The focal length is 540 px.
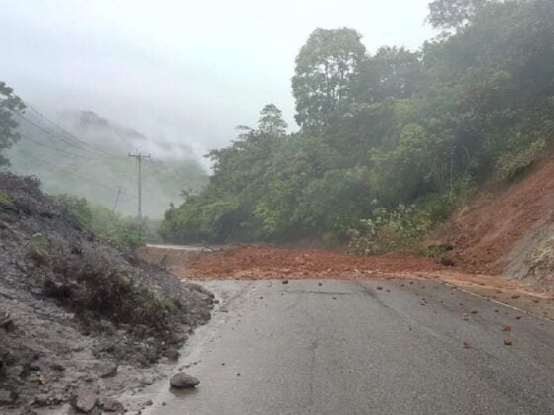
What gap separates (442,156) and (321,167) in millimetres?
12600

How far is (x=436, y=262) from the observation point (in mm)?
20458

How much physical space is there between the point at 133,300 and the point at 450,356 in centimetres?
489

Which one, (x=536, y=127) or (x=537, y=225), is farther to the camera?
(x=536, y=127)

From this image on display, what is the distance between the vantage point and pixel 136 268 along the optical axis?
12.6 metres

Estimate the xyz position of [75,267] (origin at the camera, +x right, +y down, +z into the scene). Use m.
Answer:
(-3.22, 0.97, 8.89)

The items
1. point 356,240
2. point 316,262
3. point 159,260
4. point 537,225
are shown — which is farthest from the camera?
point 159,260

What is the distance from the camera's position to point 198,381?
608 centimetres

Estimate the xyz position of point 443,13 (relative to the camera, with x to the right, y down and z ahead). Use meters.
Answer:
(11.34, -13.26, 36.46)

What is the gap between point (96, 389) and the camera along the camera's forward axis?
570 cm

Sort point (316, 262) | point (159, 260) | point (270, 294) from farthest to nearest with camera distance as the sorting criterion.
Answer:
point (159, 260) → point (316, 262) → point (270, 294)

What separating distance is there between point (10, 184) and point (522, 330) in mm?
11482

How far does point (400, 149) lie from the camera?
92.4 ft

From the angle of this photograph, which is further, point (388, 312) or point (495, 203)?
point (495, 203)

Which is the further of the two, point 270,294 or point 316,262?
point 316,262

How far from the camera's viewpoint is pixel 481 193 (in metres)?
24.4

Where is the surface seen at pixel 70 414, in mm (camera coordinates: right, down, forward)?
(-1886, 1896, 5082)

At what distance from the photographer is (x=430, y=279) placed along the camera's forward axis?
15957 mm

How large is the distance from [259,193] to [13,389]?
39.6m

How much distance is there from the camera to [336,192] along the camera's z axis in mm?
33286

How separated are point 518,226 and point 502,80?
1011cm

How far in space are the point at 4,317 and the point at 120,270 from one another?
3.75 m

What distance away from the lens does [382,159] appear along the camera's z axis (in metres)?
30.2
